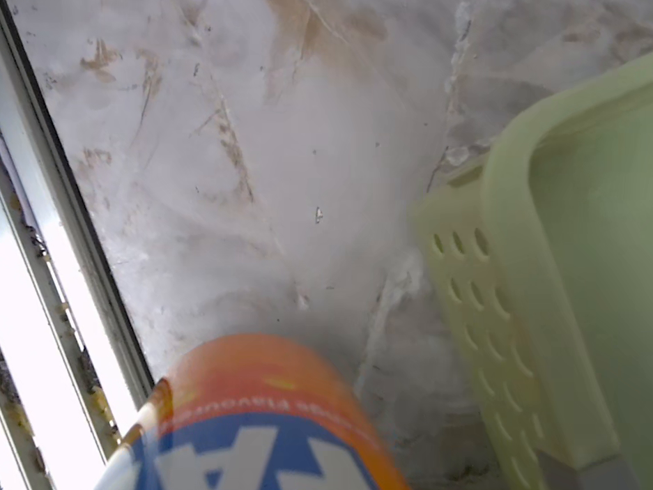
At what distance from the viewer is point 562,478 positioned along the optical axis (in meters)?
0.11

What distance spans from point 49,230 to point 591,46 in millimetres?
214

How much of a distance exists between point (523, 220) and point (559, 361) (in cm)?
2.6

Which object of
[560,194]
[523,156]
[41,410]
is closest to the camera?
[523,156]

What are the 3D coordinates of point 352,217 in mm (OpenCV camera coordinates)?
(8, -10, 180)

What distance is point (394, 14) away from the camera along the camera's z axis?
0.19 metres

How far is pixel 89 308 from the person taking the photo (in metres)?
0.16

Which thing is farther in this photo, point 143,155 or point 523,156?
point 143,155

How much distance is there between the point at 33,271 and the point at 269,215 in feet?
0.30

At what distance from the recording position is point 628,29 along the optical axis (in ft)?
0.66

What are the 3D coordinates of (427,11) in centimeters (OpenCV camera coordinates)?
(3.6, -8.2, 18.8)

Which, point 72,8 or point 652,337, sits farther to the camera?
point 652,337

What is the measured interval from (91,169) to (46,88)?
0.111 ft

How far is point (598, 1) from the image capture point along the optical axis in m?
0.20

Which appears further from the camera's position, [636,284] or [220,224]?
[636,284]

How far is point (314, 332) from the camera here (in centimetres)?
17.6

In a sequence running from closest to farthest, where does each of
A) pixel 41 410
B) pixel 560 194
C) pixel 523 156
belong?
1. pixel 523 156
2. pixel 41 410
3. pixel 560 194

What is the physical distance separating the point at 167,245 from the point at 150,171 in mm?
27

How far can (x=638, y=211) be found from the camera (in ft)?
0.64

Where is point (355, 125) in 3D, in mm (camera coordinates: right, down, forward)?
(9, -42, 182)

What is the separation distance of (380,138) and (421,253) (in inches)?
1.69

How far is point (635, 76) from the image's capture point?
0.343 ft

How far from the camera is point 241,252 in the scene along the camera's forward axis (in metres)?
0.17
